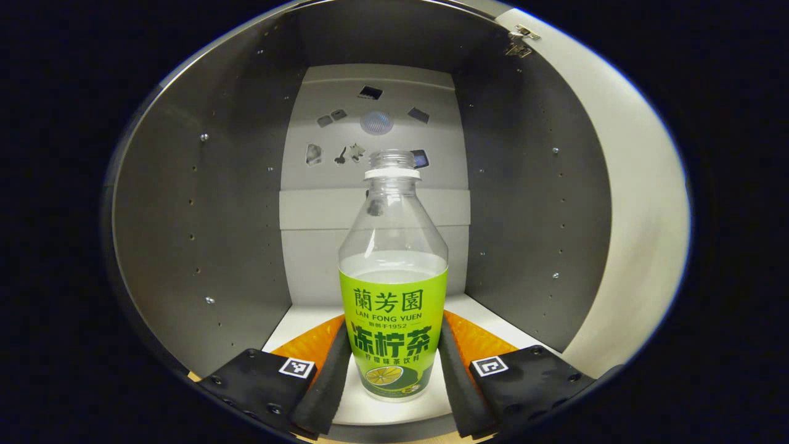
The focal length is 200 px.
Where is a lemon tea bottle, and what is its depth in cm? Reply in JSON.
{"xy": [392, 250], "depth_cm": 9.4}
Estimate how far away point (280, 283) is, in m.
0.281
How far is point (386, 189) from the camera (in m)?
0.109
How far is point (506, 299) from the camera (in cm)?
23.9
